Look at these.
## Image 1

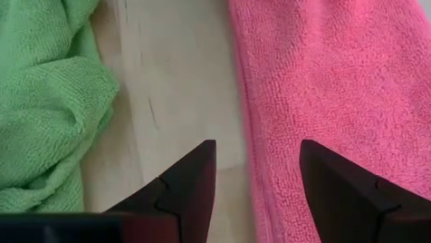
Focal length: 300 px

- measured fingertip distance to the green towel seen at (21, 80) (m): 0.149
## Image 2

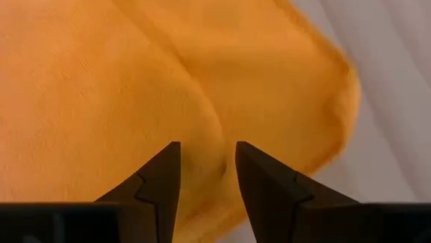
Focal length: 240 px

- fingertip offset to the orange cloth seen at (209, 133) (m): 0.001 to the left, 0.004 up, 0.009 forward
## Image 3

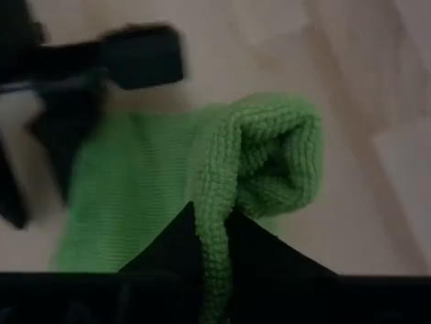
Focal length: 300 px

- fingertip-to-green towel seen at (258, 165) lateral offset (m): 0.018 to the right
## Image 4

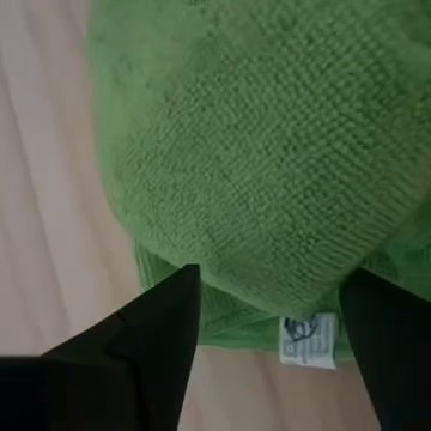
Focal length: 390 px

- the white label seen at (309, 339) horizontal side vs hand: right
